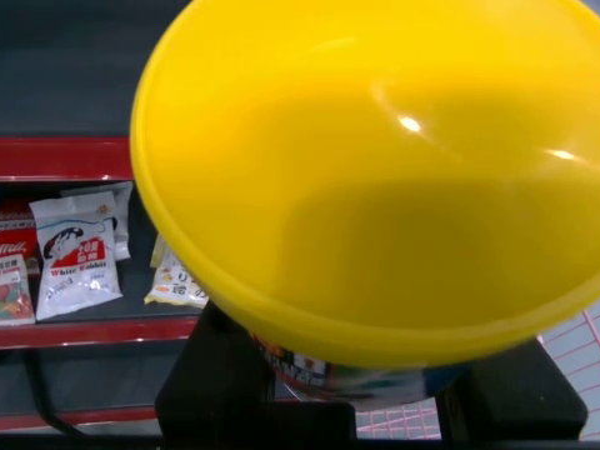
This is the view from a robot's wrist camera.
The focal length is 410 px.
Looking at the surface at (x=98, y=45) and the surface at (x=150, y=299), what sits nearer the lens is the surface at (x=98, y=45).
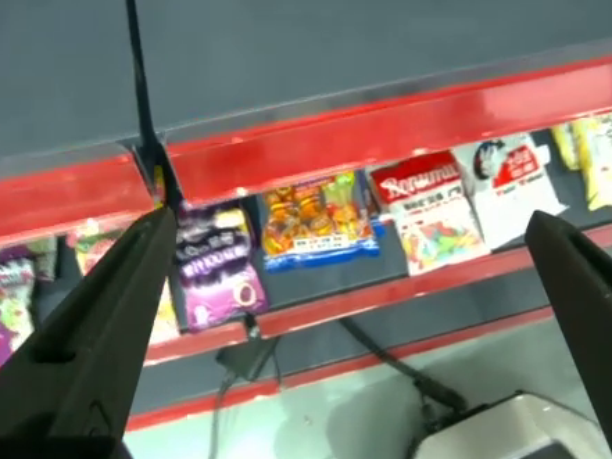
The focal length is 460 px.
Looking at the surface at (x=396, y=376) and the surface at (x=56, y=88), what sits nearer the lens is the surface at (x=56, y=88).
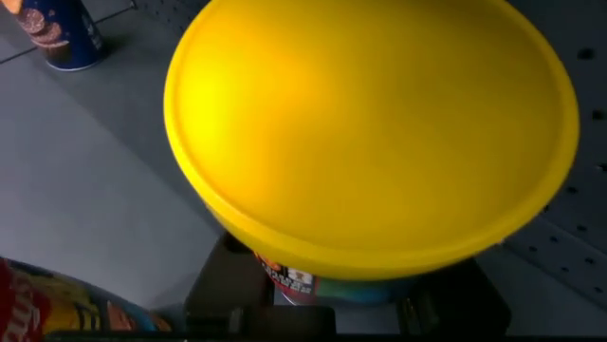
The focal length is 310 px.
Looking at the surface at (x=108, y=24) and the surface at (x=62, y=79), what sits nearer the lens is the surface at (x=62, y=79).
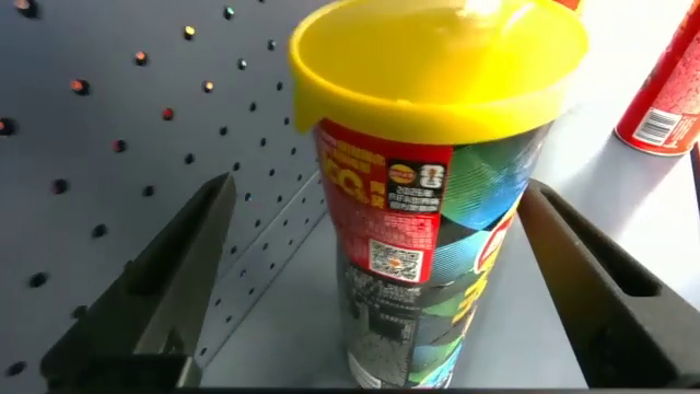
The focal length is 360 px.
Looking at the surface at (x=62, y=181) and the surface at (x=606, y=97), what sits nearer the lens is the surface at (x=62, y=181).
